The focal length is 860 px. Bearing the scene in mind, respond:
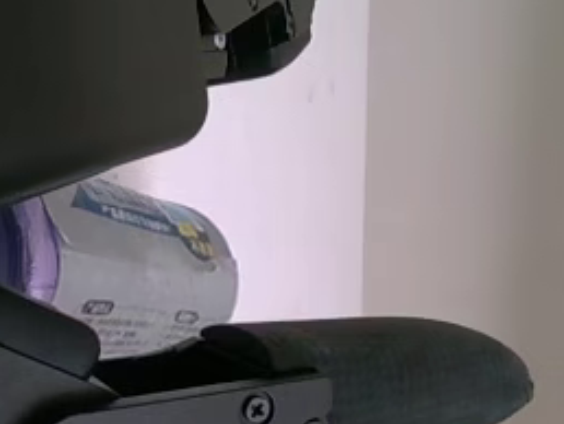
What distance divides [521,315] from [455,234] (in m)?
0.06

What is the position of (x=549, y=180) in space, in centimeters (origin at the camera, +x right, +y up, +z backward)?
(15.1, 1.6, -53.4)

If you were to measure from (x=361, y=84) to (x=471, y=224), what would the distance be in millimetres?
107

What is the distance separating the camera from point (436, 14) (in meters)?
0.53

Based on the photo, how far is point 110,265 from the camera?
177mm

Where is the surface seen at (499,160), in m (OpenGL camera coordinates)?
(0.124, 0.028, -0.535)

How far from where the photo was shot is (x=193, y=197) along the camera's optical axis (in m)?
0.33

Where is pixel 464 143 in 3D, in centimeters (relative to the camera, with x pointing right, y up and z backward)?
(10.4, 3.9, -53.5)

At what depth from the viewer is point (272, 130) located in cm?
40.2

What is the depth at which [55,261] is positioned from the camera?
0.16 metres

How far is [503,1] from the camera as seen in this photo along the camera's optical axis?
0.52 metres

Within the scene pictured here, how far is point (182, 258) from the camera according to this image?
0.20m

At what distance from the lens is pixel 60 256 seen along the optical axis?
0.534 feet

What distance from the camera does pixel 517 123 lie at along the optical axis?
1.743 ft
